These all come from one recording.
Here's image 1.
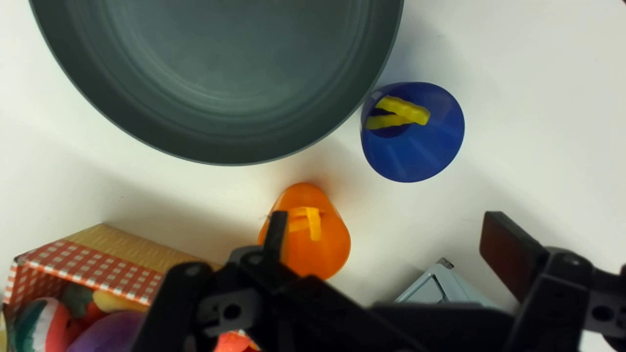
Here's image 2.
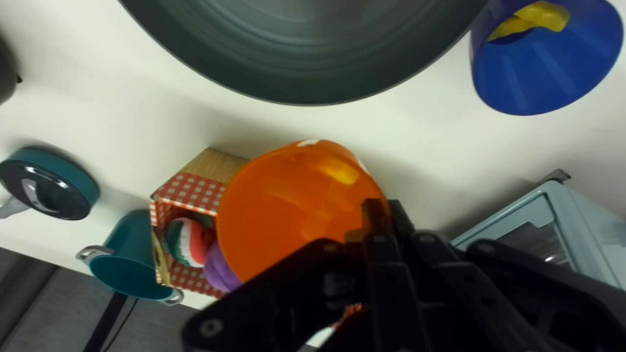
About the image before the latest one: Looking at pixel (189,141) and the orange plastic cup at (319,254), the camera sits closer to pixel (189,141).
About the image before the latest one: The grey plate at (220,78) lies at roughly 0.299 m from the camera.
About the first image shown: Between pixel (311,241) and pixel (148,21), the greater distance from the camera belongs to pixel (311,241).
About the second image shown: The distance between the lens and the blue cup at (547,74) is 0.247 m.
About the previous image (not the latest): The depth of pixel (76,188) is 0.348 m.
